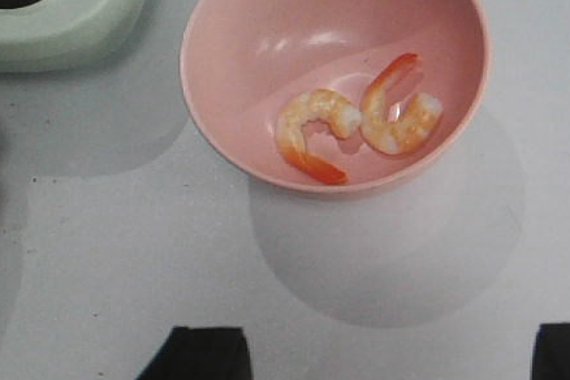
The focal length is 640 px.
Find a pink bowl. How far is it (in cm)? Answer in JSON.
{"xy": [319, 7], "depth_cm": 32.5}
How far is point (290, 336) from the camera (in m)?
0.295
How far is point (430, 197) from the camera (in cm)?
31.6
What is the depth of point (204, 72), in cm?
28.7
